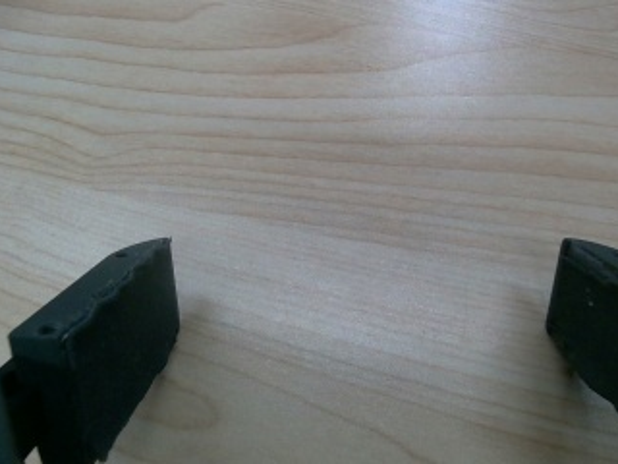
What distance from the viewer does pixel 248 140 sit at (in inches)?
4.93

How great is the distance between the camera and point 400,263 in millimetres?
105

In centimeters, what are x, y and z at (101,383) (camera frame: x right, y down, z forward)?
(-3.1, 2.3, 6.5)

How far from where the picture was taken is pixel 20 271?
0.11 meters

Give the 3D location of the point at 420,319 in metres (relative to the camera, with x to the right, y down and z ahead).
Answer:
(0.026, 0.021, 0.098)

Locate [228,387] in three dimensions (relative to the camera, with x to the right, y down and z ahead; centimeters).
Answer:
(-1.8, 3.4, 9.3)

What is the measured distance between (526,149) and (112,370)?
0.389ft

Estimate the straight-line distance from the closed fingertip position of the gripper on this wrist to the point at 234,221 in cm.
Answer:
3.5

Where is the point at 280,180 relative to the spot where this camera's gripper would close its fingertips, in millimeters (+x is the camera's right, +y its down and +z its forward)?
(-21, -23, 6)

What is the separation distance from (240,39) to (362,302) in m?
0.10

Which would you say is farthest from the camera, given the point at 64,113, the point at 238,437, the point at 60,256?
the point at 64,113

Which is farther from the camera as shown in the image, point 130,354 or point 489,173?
point 489,173

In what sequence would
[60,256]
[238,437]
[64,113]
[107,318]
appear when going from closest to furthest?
1. [107,318]
2. [238,437]
3. [60,256]
4. [64,113]

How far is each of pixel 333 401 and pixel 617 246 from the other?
0.276 ft

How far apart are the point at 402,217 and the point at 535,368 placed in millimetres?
48

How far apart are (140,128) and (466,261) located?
0.334 feet

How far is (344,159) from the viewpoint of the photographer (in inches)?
4.76

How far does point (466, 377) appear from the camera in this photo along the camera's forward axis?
9.2 centimetres

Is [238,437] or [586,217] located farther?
[586,217]

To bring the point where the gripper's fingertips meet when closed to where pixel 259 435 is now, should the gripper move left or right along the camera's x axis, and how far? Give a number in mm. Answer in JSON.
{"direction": "left", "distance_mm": 24}

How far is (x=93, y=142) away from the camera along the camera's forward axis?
0.13 m

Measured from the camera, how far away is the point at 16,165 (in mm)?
124

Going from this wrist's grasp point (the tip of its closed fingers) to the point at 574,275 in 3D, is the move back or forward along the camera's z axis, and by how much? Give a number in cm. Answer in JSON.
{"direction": "back", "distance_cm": 3.5}

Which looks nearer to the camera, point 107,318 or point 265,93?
point 107,318

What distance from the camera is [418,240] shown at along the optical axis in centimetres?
10.8

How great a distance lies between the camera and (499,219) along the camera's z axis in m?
0.11

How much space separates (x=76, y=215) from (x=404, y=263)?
0.289 ft
